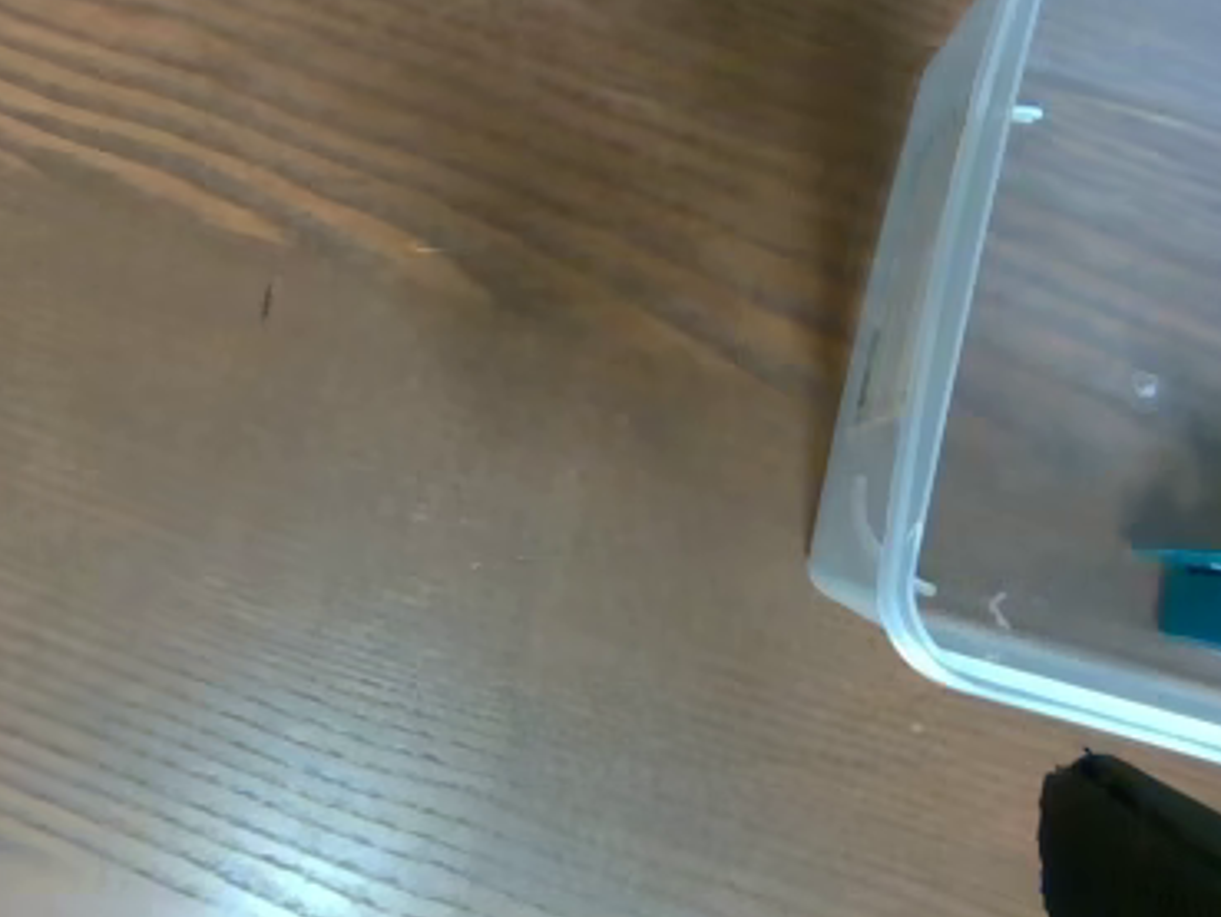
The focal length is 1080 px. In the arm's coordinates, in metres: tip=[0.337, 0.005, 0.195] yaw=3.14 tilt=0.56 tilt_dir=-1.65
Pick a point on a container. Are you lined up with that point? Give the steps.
Container: at (1219, 345)
Where the gripper would land: (490, 632)
Offset right in the image ≈ 0.212 m
Offset up in the image ≈ 0.083 m
Image right, in the arm's axes = (cos(yaw), sin(yaw)) = (cos(3.14), sin(3.14)) = (-1.000, 0.002)
Image up, in the arm's axes = (-sin(yaw), cos(yaw)) = (-0.002, -1.000)
Move = offset right * image right + offset up * image up = 0.212 * (-1.000, 0.002) + 0.083 * (-0.002, -1.000) = (-0.212, -0.083) m
Goal = tip + move = (0.337, 0.005) + (-0.212, -0.083) = (0.125, -0.078) m
Length of the move = sqrt((-0.212)^2 + (-0.083)^2) = 0.228 m
Lined up (within 0.02 m)? 0.228 >= 0.02, so no
